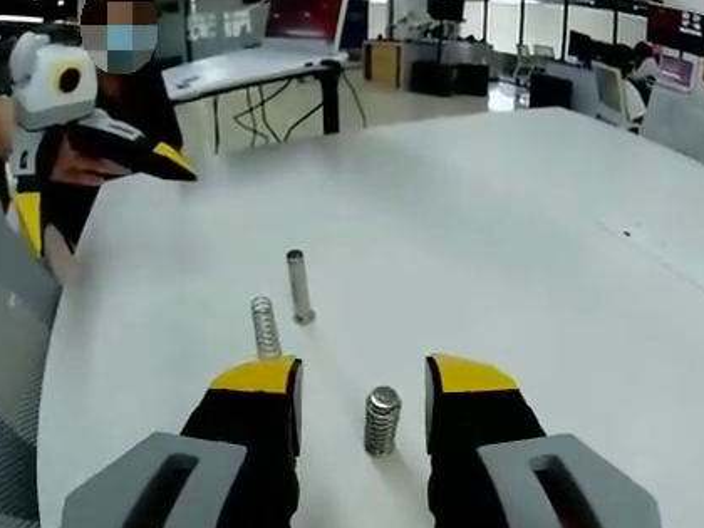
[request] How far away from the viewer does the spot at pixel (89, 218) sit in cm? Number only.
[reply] 39.1
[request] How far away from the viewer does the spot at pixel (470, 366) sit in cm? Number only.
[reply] 9.9
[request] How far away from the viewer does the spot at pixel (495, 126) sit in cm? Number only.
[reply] 68.8
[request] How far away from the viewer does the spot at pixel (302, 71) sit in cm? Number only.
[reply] 44.5
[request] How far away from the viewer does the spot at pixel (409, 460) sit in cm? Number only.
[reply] 17.5
